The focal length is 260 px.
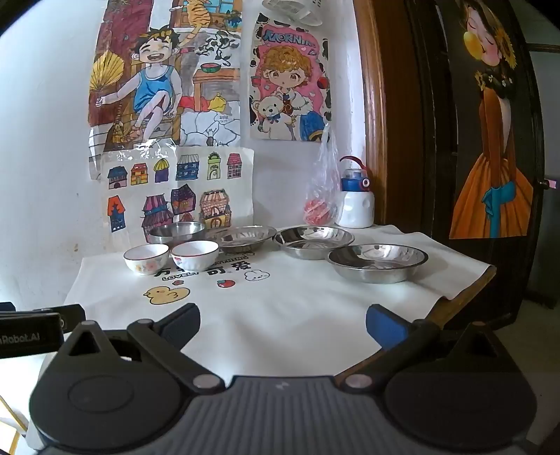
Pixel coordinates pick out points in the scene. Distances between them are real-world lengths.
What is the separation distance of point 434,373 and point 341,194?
2.162ft

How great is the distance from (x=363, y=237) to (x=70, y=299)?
642 mm

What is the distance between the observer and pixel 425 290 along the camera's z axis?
32.7 cm

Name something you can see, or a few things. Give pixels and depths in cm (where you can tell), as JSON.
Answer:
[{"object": "steel bowl", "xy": [176, 232]}, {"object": "red label", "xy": [177, 258], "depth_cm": 41.9}, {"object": "cloth-covered table", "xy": [298, 308], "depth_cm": 33.0}]

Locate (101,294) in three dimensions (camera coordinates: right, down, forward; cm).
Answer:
(-29.9, 8.5, 34.6)

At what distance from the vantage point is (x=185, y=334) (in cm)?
10.4

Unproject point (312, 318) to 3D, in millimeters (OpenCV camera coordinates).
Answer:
(37, 92, 307)

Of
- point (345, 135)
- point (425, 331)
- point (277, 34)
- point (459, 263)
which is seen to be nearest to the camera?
point (425, 331)

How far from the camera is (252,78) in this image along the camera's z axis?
0.59m

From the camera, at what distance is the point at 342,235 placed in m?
0.55

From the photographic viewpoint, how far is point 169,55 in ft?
1.52

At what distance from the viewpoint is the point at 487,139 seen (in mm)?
748

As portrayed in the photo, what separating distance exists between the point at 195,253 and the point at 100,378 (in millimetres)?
458

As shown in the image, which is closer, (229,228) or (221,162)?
(221,162)

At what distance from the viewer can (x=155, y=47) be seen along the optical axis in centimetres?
43.8

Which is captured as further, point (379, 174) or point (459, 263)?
point (379, 174)

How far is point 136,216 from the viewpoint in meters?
0.54

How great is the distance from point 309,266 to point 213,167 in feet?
1.15
